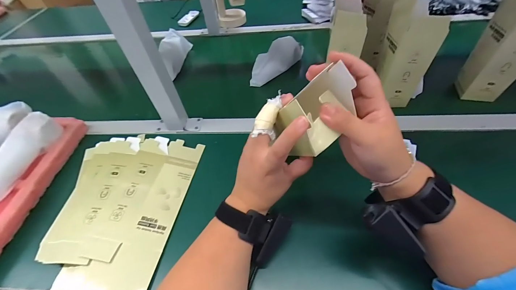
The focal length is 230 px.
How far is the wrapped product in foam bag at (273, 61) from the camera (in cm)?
59.6
